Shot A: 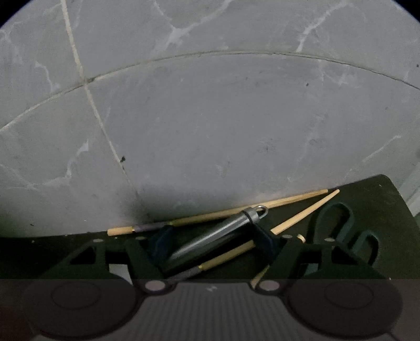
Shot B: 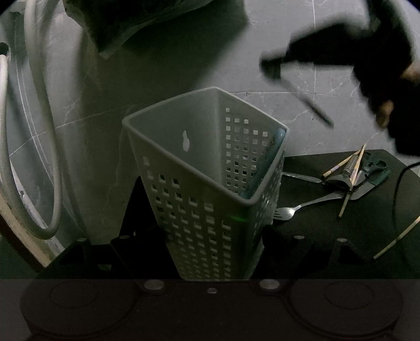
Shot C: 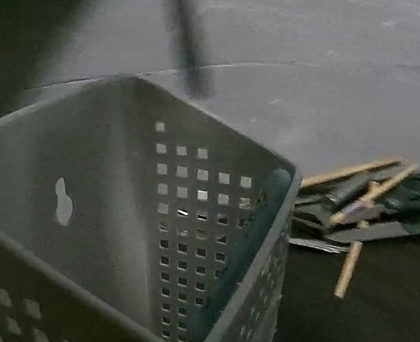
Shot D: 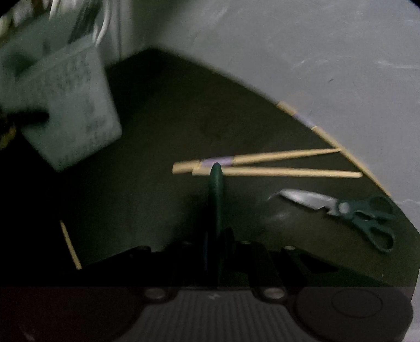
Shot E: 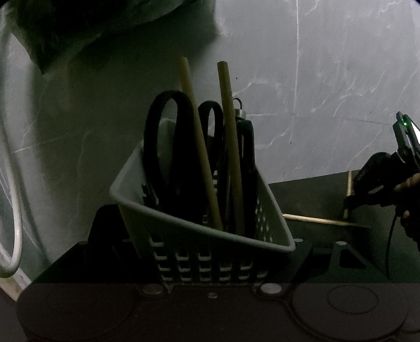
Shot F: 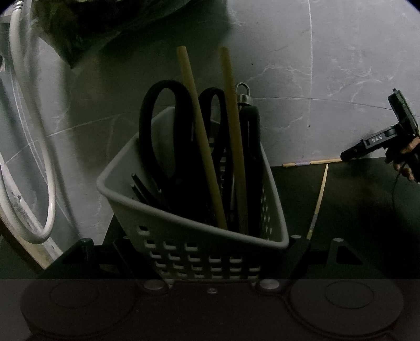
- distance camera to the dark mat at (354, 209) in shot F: 0.27 metres
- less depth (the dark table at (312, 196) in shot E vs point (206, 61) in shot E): Point (206, 61) in shot E
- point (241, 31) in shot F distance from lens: 0.24 metres
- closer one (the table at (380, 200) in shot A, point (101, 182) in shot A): Point (101, 182) in shot A
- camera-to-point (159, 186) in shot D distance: 0.22 metres
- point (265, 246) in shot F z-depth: 0.08 metres
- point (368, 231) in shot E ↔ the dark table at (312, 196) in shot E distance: 0.14 metres
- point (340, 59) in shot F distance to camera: 0.25 metres
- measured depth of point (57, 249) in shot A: 0.16 metres
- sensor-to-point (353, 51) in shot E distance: 0.30 metres
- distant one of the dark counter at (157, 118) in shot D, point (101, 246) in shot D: The dark counter at (157, 118) in shot D
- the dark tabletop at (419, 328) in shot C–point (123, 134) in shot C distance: 0.25 metres
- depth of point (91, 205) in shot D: 0.21 metres
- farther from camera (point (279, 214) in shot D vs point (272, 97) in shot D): Point (272, 97) in shot D
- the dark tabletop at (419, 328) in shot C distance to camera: 0.29 metres
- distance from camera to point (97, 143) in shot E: 0.28 metres
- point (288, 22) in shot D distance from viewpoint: 0.19 metres
